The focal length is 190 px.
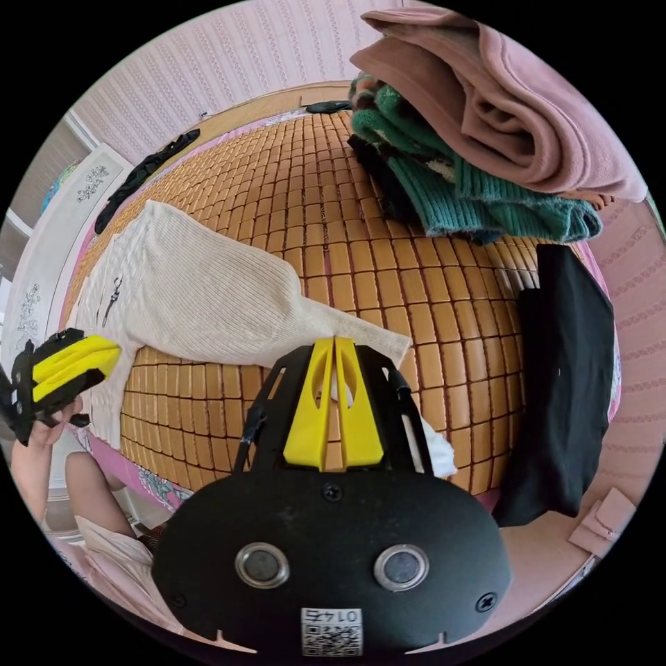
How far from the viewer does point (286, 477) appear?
4.7 cm
